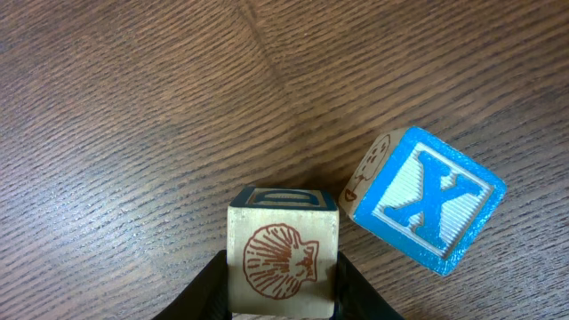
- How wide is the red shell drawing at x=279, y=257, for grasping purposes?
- 1.9 cm.
